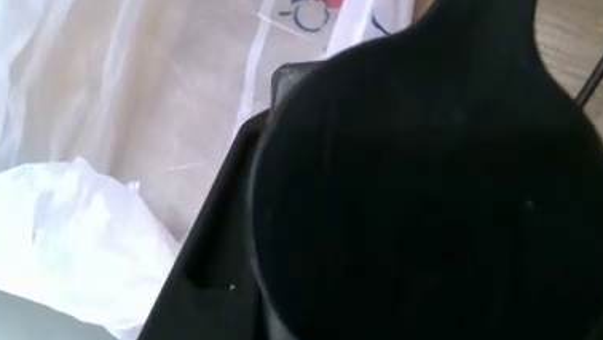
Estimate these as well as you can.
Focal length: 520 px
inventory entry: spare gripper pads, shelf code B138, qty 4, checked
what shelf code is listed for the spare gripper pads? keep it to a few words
shelf code B138
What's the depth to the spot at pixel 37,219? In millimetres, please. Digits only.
272
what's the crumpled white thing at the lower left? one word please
bag
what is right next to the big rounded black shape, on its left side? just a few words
a straight-edged black piece
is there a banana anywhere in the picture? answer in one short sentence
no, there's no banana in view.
